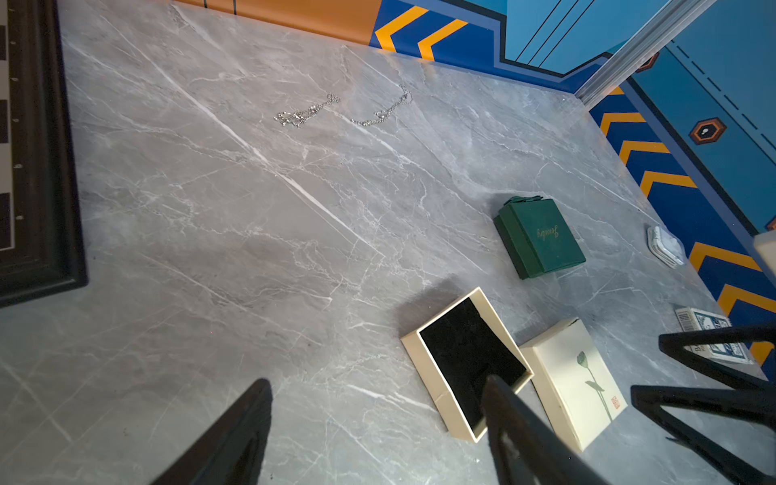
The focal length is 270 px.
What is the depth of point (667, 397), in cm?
18.0
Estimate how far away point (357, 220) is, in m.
0.286
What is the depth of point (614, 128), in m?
0.653
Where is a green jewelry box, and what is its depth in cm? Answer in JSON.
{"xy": [542, 248], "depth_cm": 31.5}
